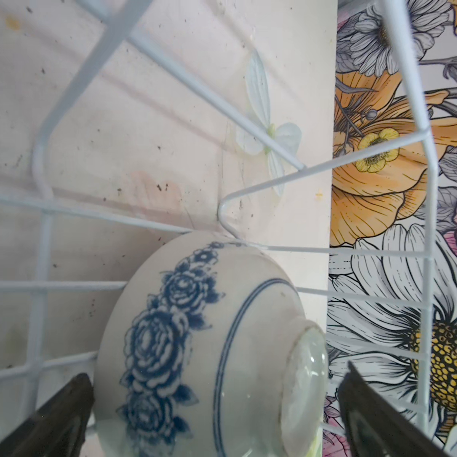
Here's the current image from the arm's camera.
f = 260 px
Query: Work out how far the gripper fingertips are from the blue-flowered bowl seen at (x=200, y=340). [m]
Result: Around 0.025 m, I'd say.
